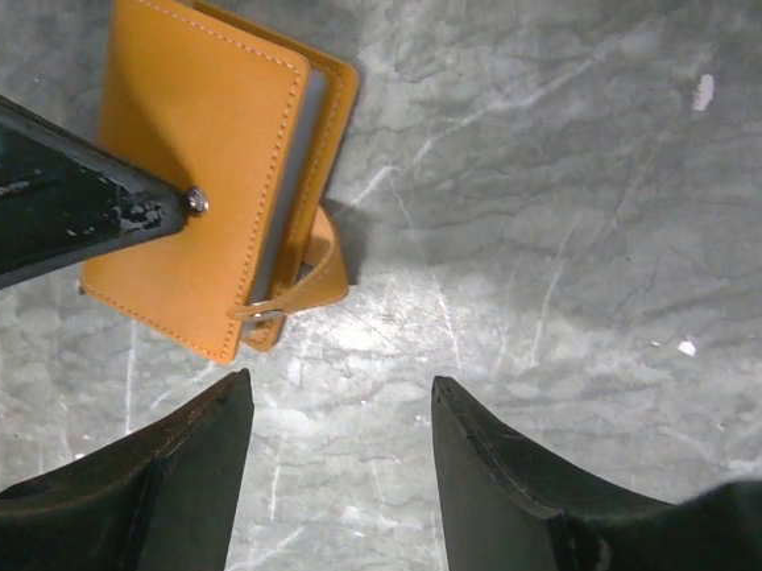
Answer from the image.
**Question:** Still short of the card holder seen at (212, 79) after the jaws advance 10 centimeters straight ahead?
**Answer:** no

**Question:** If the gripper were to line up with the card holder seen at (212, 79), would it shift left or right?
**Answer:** left

